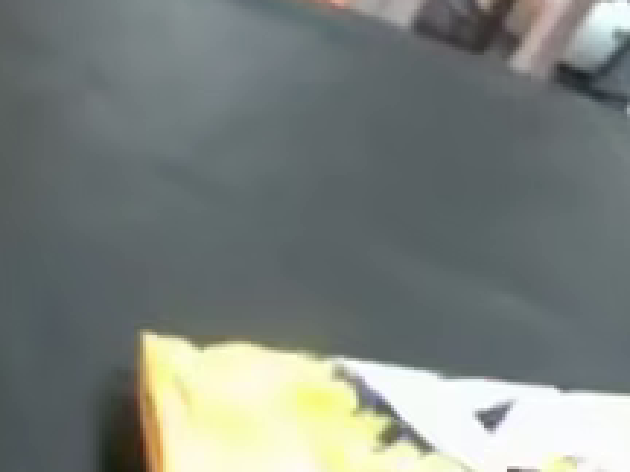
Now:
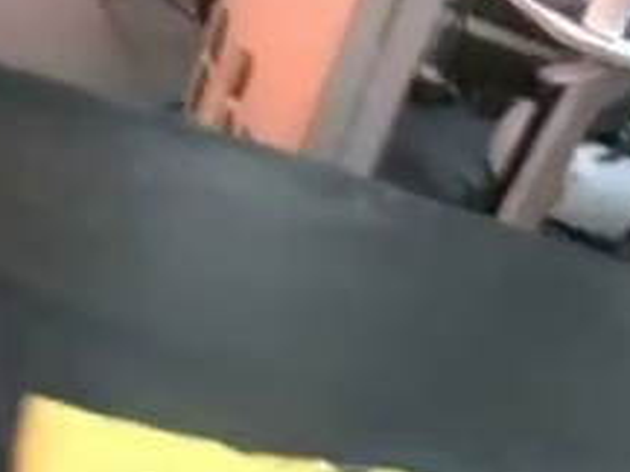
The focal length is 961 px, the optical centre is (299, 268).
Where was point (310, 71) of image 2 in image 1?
out of view
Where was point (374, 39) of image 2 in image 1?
out of view
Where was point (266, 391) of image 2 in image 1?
[527, 313]
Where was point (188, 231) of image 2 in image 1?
[406, 142]
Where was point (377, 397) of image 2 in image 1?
[608, 313]
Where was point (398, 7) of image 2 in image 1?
out of view
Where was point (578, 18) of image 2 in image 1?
out of view
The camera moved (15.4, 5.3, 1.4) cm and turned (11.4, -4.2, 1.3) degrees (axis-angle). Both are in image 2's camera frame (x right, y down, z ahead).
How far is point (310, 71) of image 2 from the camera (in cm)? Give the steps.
Same point in image 1: out of view, so can't triangulate
Depth: about 132.1 cm
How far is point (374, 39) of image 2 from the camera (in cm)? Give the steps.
Same point in image 1: out of view, so can't triangulate
Depth: about 123.4 cm
